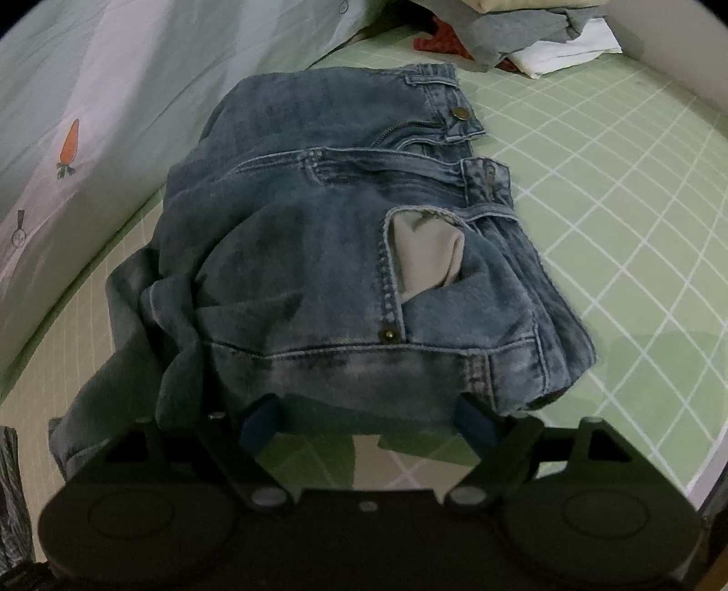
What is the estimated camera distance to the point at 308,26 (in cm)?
34.6

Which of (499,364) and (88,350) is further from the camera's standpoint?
(88,350)

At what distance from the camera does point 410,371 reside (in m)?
0.150

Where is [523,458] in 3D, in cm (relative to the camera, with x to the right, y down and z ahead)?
(3.5, 3.3, 6.7)

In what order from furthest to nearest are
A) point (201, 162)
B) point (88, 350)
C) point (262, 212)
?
1. point (88, 350)
2. point (201, 162)
3. point (262, 212)

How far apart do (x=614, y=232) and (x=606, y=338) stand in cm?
8.4

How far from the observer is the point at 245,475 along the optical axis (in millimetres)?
61

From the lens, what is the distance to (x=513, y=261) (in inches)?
7.15

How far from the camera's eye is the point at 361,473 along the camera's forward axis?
17.0cm

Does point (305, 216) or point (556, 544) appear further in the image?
point (305, 216)

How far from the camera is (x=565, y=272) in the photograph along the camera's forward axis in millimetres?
189

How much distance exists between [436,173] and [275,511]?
22.5 centimetres

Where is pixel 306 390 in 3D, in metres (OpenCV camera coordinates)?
(-0.031, 0.036, 0.157)

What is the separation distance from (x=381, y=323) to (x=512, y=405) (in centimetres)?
7.4

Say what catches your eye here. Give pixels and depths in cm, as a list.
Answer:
- green checked bed (637,204): 19.3 cm
- jeans (355,254): 18.0 cm

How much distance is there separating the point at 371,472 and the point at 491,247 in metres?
0.138

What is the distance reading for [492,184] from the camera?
212 mm

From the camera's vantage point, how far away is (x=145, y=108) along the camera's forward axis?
0.271 metres
